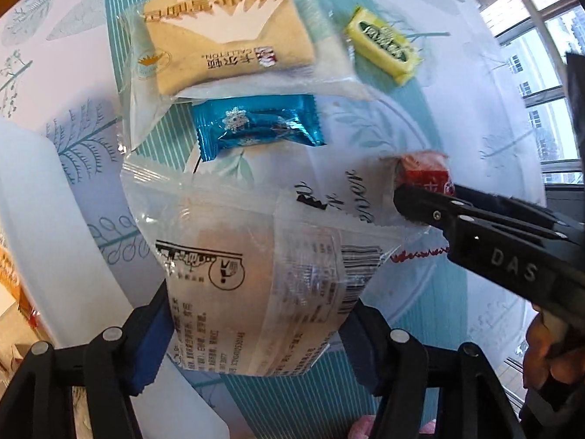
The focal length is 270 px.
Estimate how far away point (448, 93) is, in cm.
17.5
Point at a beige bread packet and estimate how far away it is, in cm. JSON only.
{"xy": [228, 36], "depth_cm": 13.0}
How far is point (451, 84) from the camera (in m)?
0.17
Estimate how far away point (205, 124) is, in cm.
15.6
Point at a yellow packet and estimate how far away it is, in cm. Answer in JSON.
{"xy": [383, 45], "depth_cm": 15.3}
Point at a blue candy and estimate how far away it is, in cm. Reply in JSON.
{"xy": [259, 128], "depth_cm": 15.1}
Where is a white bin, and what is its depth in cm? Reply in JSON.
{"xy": [37, 224], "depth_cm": 10.7}
